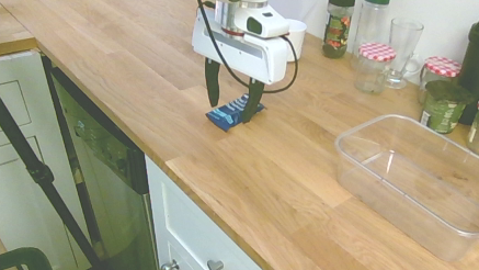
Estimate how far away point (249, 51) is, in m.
0.737
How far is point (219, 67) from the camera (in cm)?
81.5
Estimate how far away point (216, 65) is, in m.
0.805
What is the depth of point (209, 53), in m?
0.791
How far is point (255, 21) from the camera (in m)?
0.686
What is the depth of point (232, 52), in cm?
75.7
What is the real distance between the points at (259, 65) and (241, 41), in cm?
5.4
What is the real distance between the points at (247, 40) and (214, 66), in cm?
11.5
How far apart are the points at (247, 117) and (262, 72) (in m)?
0.105
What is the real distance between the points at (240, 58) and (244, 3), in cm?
9.7
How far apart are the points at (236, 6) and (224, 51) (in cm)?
9.9
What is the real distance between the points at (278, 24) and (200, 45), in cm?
17.8
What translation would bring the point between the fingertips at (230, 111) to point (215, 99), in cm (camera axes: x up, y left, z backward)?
2.5, 3.2, -0.9
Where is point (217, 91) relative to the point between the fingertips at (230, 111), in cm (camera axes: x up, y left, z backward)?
3.9, 2.6, -0.4
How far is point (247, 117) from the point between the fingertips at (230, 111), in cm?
5.1
